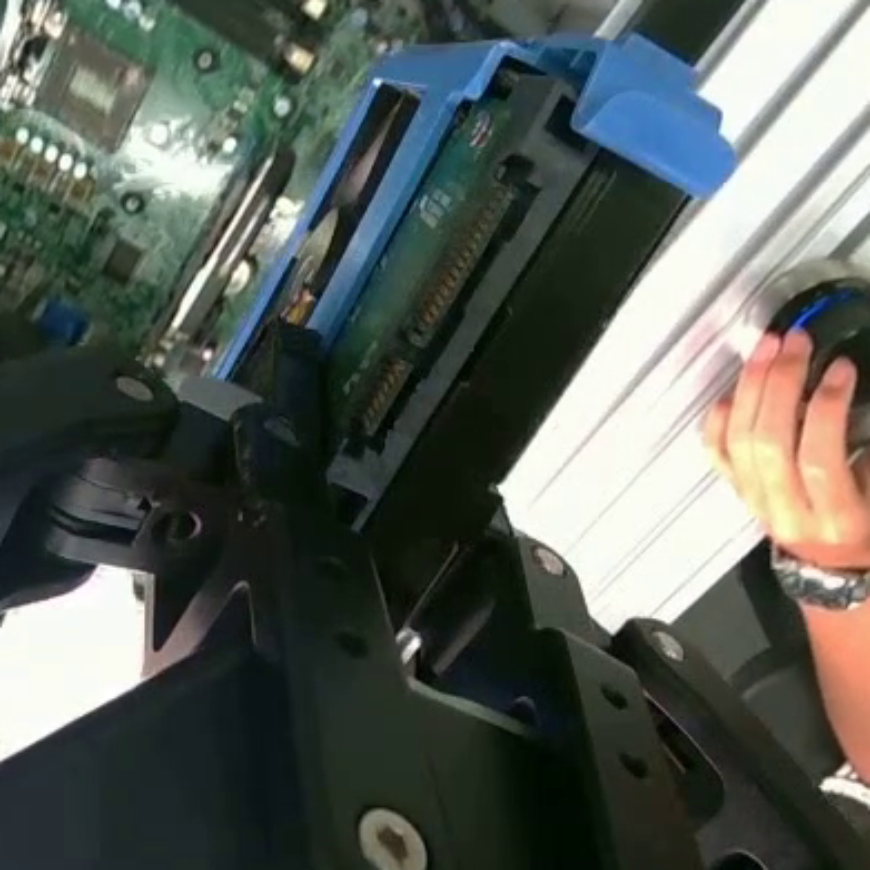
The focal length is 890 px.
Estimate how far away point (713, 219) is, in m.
0.44
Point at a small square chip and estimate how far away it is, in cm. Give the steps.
Position in the image: (94, 90)
Edges: (51, 69), (135, 111)
Size in pixels = √((135 − 51)² + (111 − 69)²) = 94 px
Physical size ≈ 4.0 cm
Depth = focal length × physical size ÷ size in pixels = 890 × 4.0 ÷ 94 = 37.9 cm
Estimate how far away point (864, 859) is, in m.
0.09
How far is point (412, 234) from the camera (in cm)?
13.9
